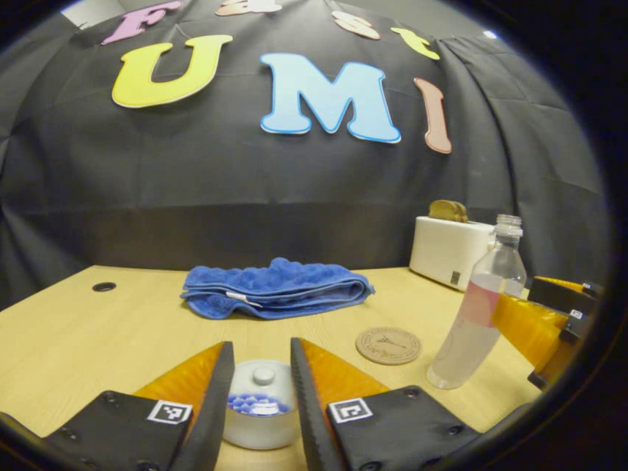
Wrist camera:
Input: Which is at less depth: the counter @ 83,336 or the teapot @ 260,411?
Output: teapot
Input: How far is the point at 164,305 away from the teapot @ 260,411, in centimeters? Round it.
Output: 36
Input: What is the distance between the camera and the point at 160,115, in centimeters? Round it.
Output: 42
Input: Depth of the point at 239,89 from the viewer, in centimeters? Round it.
Output: 47
Input: Compared to the point at 410,319, how much farther from the lens is the point at 399,97, in centimeters? Round it.
Output: 20
Input: From the camera's point of view, which is nearer: the point at 164,305 or the point at 193,198?
Output: point at 164,305
